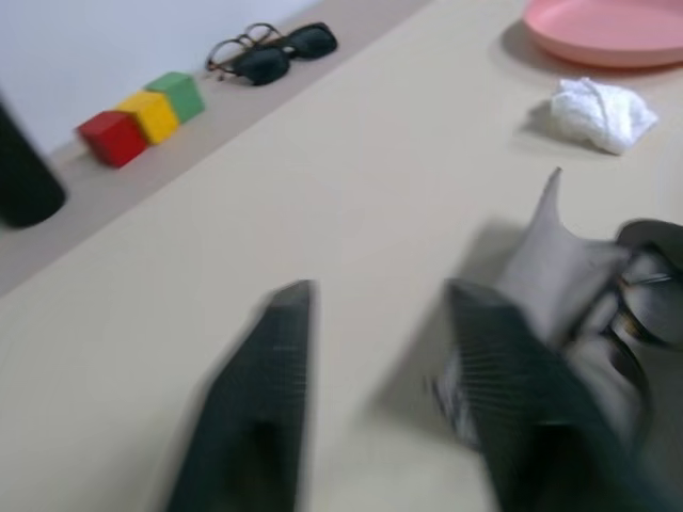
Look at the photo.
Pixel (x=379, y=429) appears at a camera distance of 19.9 centimeters.
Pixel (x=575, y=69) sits 39.2 centimeters from the camera.
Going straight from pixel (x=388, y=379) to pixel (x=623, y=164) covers 23.2 centimeters.
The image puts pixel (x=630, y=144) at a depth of 30.2 centimeters.
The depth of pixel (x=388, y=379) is 21.5 centimeters.
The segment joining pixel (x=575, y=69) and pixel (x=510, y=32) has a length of 11.4 centimeters.
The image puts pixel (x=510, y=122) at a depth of 35.7 centimeters.
